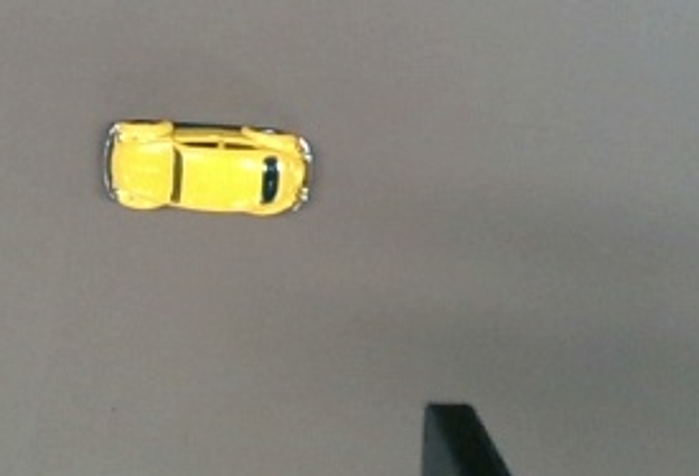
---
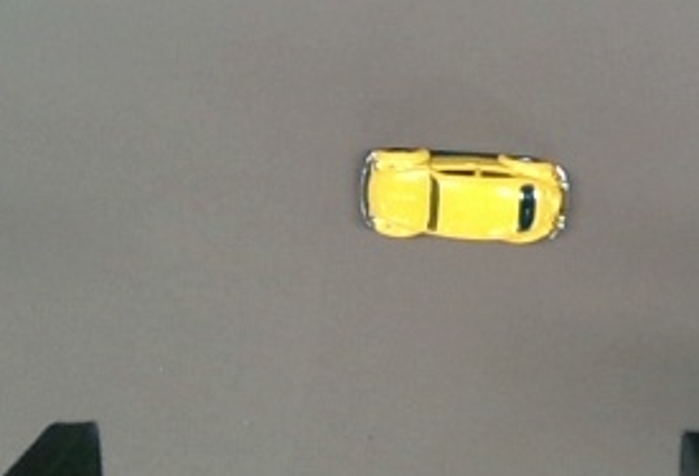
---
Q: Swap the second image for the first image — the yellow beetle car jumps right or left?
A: left
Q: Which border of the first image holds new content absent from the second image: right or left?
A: right
